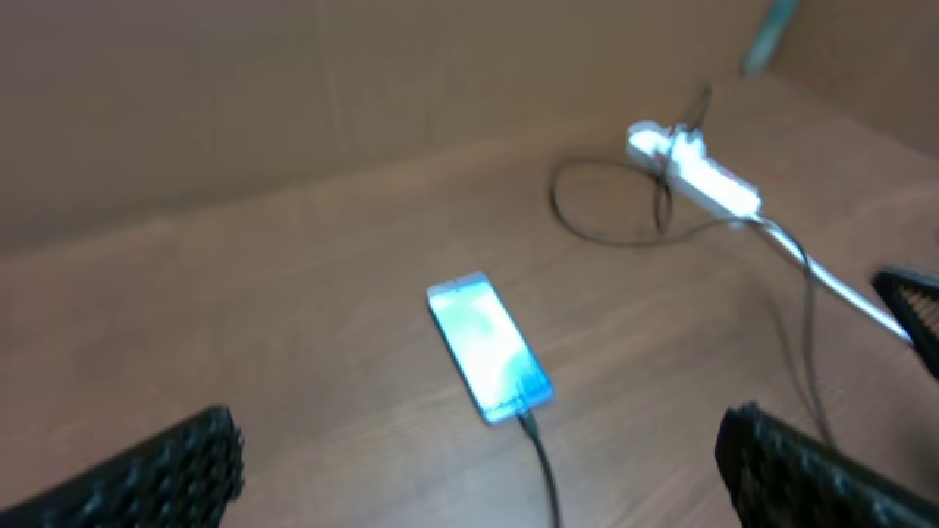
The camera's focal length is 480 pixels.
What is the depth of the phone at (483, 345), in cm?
50.8
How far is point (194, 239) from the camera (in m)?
0.585
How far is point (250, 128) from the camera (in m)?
0.594
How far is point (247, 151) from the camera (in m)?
0.614
